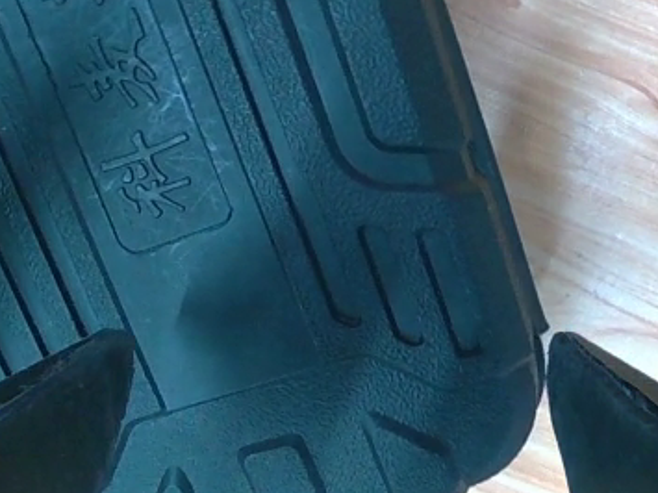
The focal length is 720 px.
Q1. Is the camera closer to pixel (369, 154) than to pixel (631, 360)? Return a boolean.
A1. true

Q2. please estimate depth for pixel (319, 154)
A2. about 14.2 cm

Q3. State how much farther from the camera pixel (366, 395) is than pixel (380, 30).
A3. about 2.3 cm

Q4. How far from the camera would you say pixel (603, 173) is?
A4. about 21.2 cm

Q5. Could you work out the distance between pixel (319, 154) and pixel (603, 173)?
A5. about 10.9 cm

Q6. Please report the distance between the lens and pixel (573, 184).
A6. about 21.4 cm

